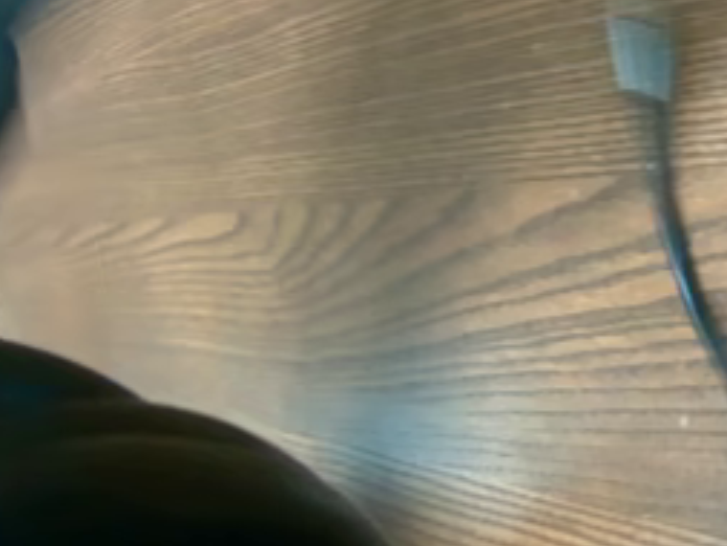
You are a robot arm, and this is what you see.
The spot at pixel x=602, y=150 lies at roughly 301 millimeters from the camera.
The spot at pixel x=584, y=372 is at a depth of 325 millimeters.
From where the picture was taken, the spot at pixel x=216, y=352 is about 564 millimeters away.
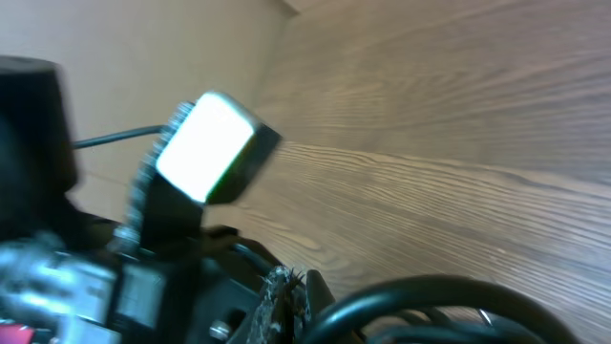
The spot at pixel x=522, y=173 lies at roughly 307 millimeters from the camera.
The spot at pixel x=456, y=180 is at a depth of 357 millimeters.
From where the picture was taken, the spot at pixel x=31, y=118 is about 124 millimeters away.
